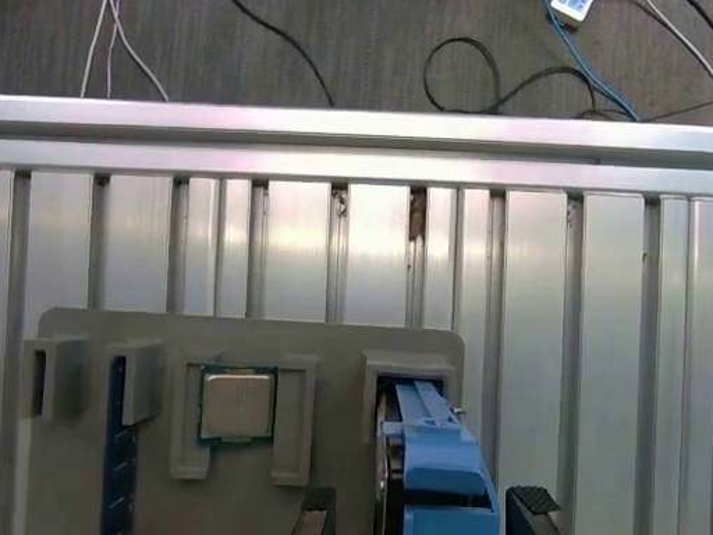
- distance camera to the slatted metal table near [642, 375]: 0.272 metres
- measured depth of the spot at [479, 219]: 0.279 metres
- extra depth of the processor chip near [240, 404] over the disk near [436, 475]: 0.139 metres
- true distance the slatted metal table near [642, 375] to the grey holder plate near [87, 339]: 0.278 metres
- camera-to-spot at [446, 524] distance: 0.114 metres
